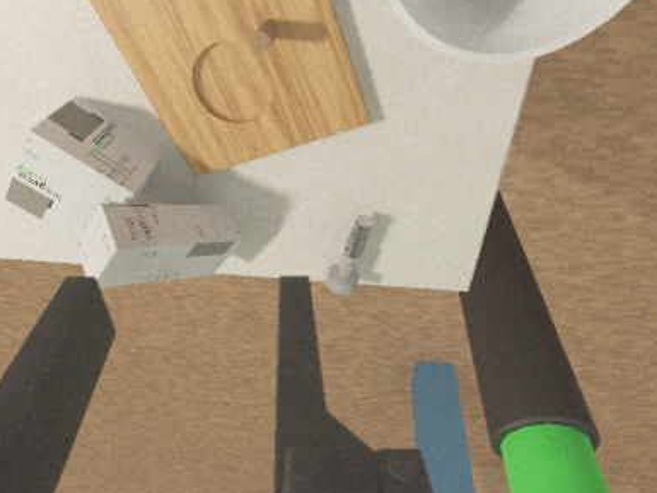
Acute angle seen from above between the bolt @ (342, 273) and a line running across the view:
75°
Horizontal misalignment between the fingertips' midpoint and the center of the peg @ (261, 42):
26mm
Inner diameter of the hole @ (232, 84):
46mm
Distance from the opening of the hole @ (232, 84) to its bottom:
4mm
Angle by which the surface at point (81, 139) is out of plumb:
0°
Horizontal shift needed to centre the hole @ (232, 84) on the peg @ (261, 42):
37mm
